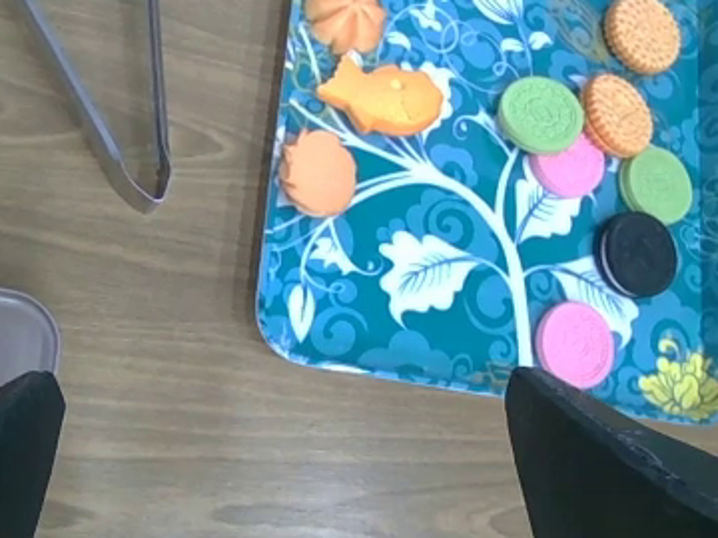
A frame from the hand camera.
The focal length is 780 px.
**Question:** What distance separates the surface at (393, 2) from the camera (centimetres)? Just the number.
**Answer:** 40.5

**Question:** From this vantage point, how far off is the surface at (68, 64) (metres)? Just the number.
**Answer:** 0.326

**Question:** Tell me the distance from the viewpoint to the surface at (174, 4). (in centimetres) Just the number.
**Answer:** 35.9

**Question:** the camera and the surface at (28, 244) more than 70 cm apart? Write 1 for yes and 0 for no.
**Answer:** 0

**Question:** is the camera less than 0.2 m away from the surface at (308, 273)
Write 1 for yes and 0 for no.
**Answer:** 0

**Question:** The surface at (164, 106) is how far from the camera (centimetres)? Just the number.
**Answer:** 34.6

